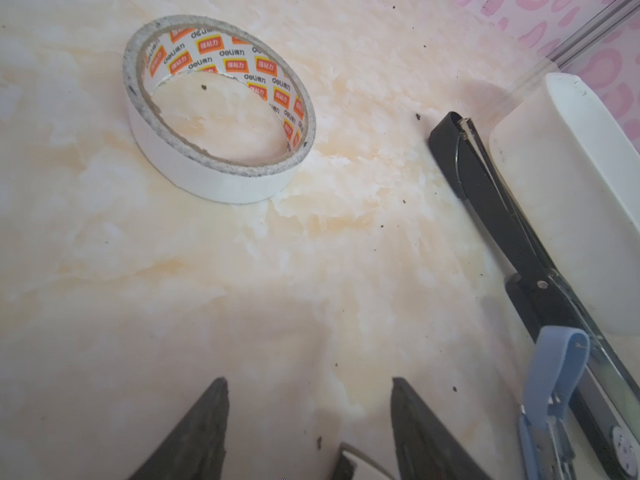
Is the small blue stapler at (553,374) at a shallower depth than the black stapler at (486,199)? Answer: Yes
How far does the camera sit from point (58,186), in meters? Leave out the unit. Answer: 0.103
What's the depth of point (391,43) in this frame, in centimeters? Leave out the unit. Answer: 28.1
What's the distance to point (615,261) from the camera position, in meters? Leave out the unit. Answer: 0.229
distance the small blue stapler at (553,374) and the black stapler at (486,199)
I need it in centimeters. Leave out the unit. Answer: 11.8
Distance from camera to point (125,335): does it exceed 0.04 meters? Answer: Yes
